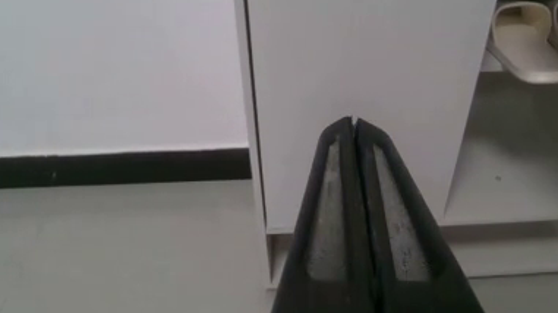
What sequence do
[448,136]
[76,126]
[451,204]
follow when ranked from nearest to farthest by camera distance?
[448,136] < [451,204] < [76,126]

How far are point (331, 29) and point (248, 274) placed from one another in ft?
1.49

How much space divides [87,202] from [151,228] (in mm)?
148

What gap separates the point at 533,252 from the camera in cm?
75.2

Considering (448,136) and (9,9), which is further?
(9,9)

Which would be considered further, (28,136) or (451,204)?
(28,136)

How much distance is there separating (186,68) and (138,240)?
0.30 m

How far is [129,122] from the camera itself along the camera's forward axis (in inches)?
33.87

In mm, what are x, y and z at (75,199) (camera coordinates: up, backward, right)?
(-80, -913, -374)

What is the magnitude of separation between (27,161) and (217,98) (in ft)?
1.22

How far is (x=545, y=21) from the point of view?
1.931 feet

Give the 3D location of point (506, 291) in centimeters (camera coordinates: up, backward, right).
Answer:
(-21.2, -72.6, 35.5)

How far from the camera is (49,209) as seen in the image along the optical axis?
0.90 m

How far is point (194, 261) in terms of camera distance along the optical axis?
800 mm

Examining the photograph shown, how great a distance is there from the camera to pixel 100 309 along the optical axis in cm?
74.3

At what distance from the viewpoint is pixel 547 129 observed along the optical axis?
0.79 meters

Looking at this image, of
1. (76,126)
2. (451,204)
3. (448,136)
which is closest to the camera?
(448,136)

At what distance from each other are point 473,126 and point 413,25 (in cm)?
40.5

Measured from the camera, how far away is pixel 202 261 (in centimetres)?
79.9

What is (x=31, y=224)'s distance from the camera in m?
0.87

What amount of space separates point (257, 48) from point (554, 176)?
0.52 m

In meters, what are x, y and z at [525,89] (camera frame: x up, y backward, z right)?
(0.119, -0.824, 0.438)
